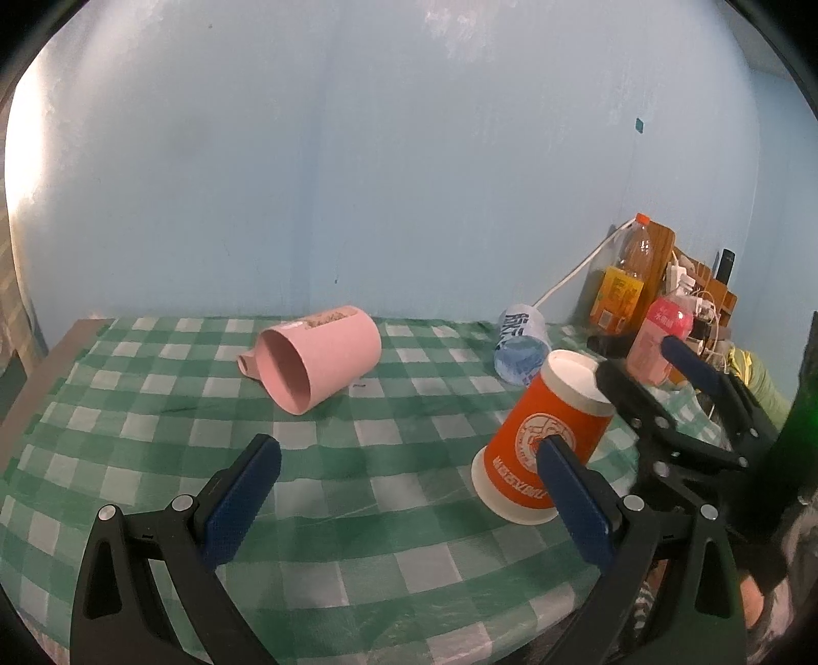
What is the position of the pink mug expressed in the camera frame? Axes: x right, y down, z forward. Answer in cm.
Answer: -6.4, 1.5, 22.1
